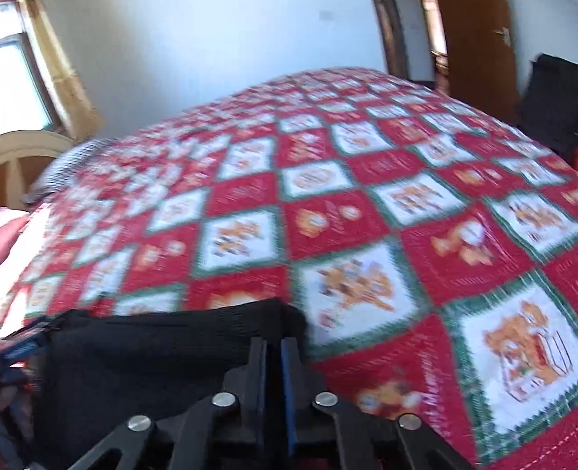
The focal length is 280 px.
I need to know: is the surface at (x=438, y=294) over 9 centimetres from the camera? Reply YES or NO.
YES
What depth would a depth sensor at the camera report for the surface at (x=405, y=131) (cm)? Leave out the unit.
42.8
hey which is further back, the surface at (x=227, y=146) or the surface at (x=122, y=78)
surface at (x=122, y=78)
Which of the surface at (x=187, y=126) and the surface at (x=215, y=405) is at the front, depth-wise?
surface at (x=215, y=405)
